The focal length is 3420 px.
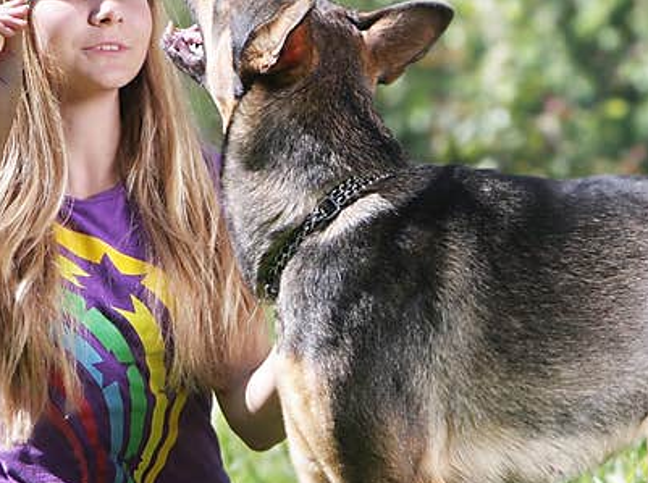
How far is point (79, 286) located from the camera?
26.1 feet

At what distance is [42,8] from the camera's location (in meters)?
7.81

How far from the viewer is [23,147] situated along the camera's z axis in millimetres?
7944

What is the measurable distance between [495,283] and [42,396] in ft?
4.73

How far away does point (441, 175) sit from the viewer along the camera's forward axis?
711 cm

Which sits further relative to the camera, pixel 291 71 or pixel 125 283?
pixel 125 283

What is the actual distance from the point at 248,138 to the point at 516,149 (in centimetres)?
1235

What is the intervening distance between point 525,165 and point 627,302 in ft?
40.9

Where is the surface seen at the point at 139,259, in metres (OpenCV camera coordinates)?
(-0.44, 0.04, 8.10)

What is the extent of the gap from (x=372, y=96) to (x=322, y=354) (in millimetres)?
737

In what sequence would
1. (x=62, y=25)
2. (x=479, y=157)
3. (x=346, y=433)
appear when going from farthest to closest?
(x=479, y=157) → (x=62, y=25) → (x=346, y=433)

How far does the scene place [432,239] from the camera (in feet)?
22.5

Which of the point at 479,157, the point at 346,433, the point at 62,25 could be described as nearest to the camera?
the point at 346,433

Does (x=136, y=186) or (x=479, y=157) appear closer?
(x=136, y=186)

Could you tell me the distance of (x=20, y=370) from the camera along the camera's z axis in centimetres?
786

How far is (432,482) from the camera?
6.57 m

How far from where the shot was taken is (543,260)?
22.7 ft

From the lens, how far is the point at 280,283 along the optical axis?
6842 millimetres

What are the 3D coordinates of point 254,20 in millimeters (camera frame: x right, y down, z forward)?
(-138, -440, 6823)

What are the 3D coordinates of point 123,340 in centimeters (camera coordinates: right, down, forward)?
(-47, 23, 795)

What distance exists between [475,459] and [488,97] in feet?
43.8

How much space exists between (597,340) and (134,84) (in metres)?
1.97
